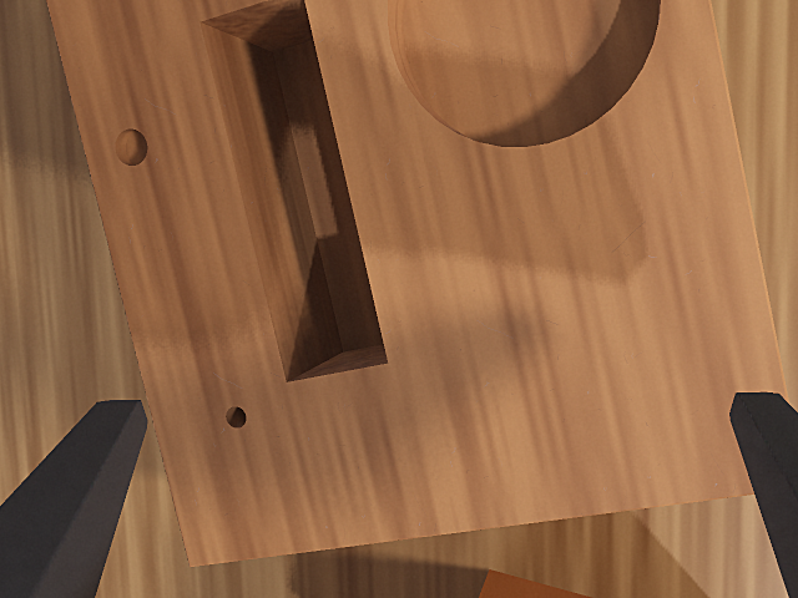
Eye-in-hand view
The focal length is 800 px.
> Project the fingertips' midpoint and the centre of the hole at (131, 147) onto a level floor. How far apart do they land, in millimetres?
88 millimetres.
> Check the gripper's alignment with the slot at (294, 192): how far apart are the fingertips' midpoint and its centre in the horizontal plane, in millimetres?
52 millimetres.
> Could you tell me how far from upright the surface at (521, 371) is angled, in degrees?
90 deg.
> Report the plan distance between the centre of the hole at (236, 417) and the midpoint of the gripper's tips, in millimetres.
58 millimetres.
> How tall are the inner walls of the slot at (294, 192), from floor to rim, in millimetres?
35 millimetres.
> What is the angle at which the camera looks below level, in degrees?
72 deg.
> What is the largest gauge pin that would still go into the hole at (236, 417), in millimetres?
5 millimetres.
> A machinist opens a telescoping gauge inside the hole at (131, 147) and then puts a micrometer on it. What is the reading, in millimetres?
8 millimetres.
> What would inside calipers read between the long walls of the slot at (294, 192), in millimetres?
23 millimetres.
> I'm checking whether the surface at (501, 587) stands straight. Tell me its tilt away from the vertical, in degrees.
0 deg.
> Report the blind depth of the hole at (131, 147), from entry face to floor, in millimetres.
4 millimetres.
